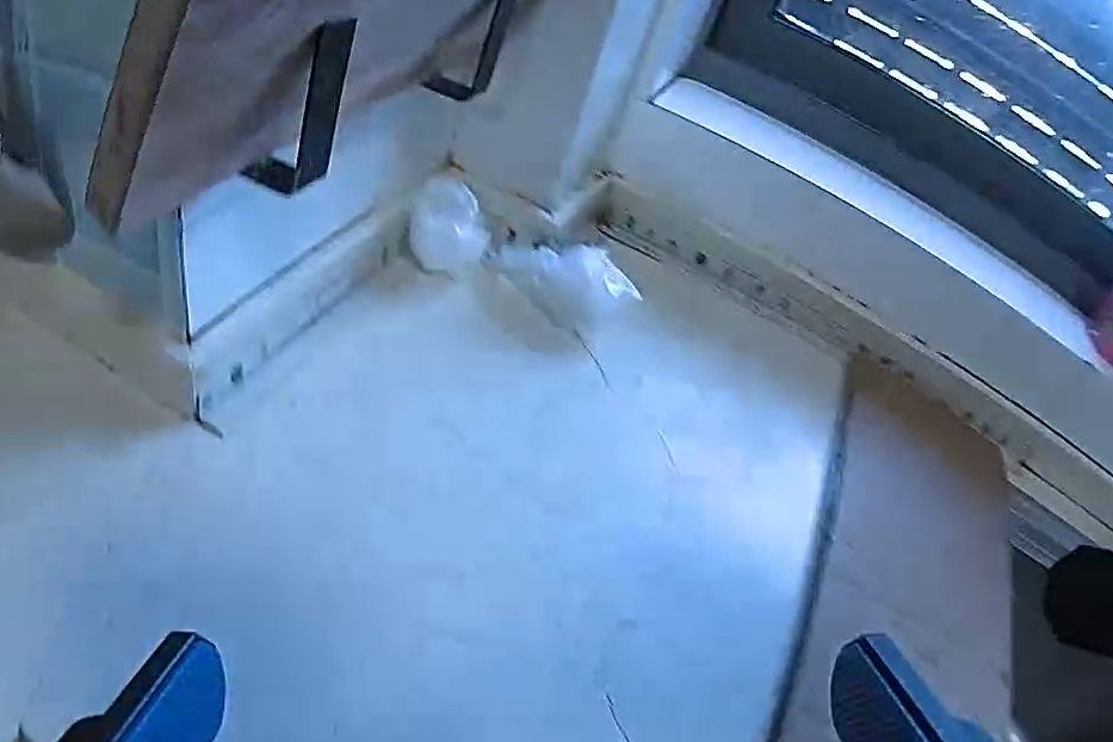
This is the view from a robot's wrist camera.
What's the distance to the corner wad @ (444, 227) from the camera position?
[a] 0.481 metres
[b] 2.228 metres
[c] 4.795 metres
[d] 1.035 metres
[a]

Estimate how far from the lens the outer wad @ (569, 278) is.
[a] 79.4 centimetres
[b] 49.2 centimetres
[b]

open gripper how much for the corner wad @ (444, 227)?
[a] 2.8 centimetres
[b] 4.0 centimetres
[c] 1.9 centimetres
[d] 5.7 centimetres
[d]

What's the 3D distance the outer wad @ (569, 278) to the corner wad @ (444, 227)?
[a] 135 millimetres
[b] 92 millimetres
[b]

